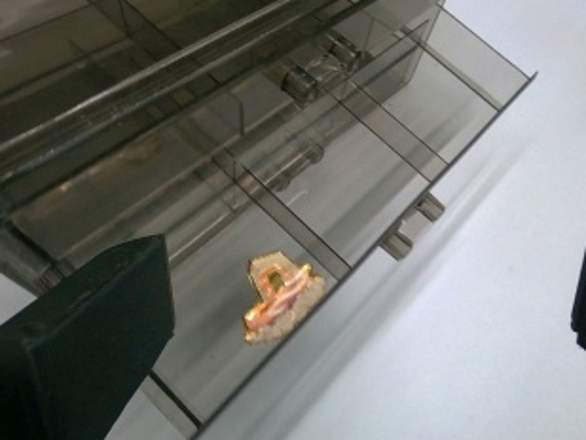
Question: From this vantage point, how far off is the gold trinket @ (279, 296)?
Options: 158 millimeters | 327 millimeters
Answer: 158 millimeters

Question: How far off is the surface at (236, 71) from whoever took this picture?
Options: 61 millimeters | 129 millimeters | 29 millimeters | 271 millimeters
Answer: 129 millimeters

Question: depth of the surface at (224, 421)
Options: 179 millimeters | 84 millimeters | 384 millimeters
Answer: 179 millimeters

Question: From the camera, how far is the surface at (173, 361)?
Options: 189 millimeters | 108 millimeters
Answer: 189 millimeters

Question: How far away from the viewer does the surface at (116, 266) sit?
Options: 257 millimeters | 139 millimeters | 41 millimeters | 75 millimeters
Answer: 75 millimeters

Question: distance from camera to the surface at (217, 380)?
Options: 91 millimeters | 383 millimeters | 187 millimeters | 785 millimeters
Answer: 187 millimeters

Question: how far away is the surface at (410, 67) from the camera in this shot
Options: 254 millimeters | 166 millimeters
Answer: 254 millimeters

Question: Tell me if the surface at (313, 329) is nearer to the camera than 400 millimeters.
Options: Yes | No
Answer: Yes

